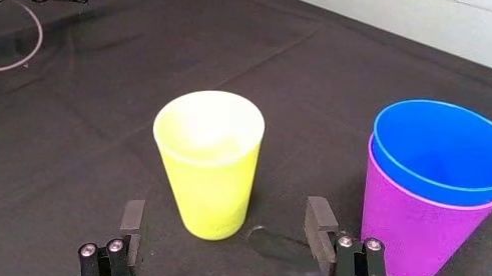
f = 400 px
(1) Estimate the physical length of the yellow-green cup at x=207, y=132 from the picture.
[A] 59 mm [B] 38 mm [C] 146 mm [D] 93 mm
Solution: D
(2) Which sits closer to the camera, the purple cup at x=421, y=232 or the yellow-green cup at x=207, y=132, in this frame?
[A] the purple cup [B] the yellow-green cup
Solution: A
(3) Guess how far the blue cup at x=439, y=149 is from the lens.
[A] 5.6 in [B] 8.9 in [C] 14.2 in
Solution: B
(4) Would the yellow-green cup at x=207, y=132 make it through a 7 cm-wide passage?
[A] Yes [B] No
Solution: A
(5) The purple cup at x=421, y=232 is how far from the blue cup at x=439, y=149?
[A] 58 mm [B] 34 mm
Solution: A
